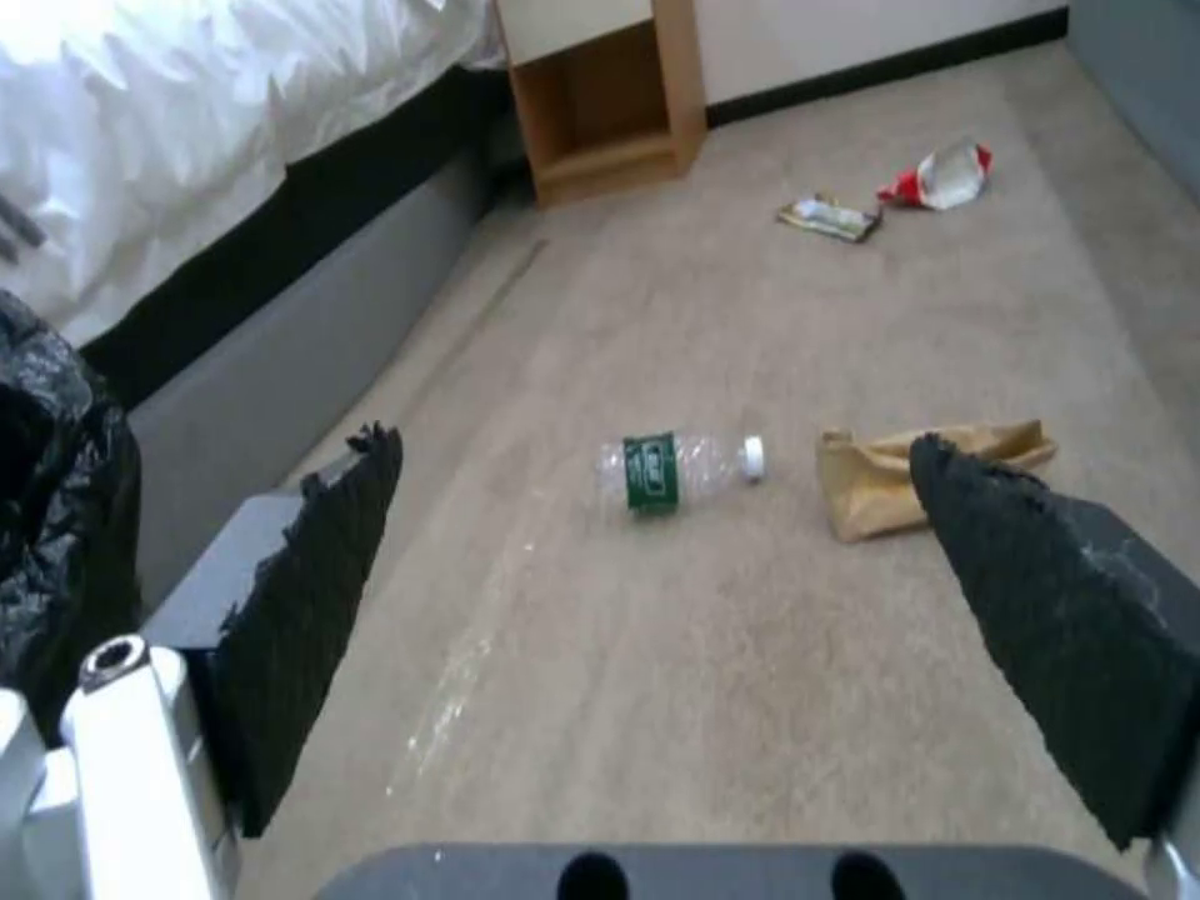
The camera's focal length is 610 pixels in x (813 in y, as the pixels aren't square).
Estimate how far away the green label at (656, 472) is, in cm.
64.7
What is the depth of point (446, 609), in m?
0.662
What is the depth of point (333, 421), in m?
1.057
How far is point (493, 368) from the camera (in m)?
1.044
